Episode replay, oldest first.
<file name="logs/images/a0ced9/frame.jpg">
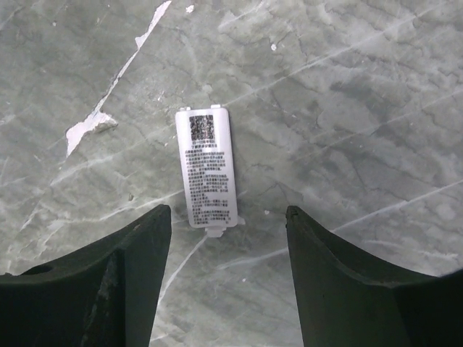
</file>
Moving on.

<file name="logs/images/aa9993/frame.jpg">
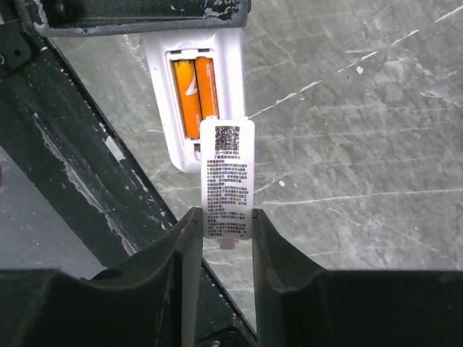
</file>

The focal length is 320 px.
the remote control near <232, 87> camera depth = 16.0 cm
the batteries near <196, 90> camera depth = 16.4 cm
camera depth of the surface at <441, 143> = 32.7 cm
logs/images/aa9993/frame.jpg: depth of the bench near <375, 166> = 34.3 cm
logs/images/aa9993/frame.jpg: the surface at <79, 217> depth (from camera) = 39.0 cm
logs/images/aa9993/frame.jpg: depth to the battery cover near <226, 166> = 14.6 cm
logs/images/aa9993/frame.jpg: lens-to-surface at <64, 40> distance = 31.6 cm
